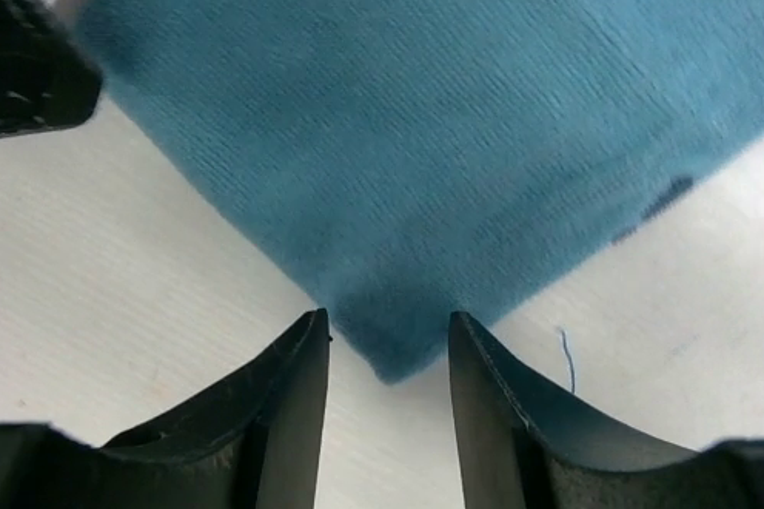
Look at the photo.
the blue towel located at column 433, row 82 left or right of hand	right
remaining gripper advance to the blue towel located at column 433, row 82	3.2 centimeters
